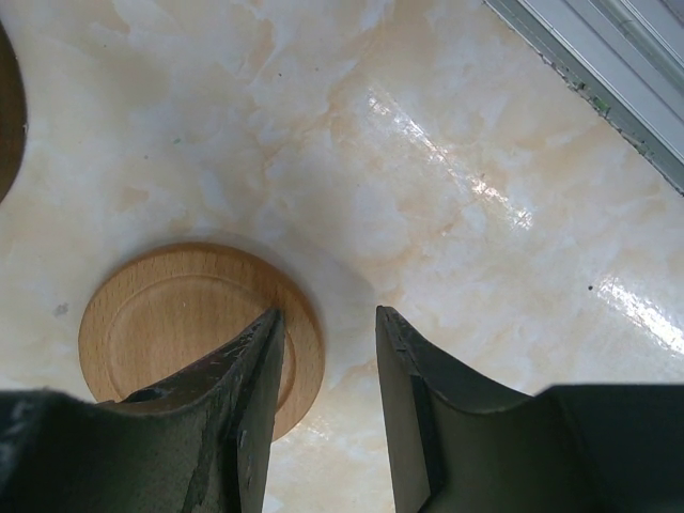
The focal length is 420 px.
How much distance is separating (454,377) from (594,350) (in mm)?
116

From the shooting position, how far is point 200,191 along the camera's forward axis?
14.2cm

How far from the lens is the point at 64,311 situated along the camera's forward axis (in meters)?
0.154

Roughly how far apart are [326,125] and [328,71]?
17mm

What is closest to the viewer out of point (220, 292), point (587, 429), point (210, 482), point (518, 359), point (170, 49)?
point (587, 429)

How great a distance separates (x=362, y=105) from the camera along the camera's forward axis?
0.135 m

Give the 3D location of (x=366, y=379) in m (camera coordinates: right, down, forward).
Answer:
(0.010, 0.048, 0.169)

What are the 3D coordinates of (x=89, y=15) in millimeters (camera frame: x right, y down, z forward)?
(-76, -73, 124)

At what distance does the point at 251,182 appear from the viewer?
0.465 feet

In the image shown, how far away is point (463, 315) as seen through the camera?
6.35 inches

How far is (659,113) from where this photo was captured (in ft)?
0.503

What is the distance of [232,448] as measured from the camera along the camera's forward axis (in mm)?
74

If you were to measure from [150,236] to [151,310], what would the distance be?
0.026m

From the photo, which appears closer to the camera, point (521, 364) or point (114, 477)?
point (114, 477)

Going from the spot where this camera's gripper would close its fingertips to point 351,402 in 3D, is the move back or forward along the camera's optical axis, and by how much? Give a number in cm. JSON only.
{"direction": "forward", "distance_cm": 2.3}

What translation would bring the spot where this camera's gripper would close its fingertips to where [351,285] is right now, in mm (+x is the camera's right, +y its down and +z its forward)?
(7, -11, 6)

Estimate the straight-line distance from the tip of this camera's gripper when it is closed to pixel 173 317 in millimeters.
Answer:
57

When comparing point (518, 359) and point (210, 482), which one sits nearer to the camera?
point (210, 482)

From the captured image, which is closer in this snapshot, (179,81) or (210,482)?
(210,482)

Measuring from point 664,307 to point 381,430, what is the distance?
124 mm

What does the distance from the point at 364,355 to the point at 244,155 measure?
8.7cm

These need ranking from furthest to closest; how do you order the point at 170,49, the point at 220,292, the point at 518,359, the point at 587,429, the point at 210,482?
the point at 518,359 → the point at 220,292 → the point at 170,49 → the point at 210,482 → the point at 587,429

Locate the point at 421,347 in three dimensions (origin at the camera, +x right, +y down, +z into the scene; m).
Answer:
(0.020, 0.022, 0.104)

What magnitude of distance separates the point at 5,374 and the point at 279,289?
11.4cm

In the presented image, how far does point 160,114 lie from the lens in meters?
0.134

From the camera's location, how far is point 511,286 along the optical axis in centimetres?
15.8

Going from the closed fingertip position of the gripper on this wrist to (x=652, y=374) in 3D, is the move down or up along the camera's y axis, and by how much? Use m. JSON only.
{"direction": "down", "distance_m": 0.028}
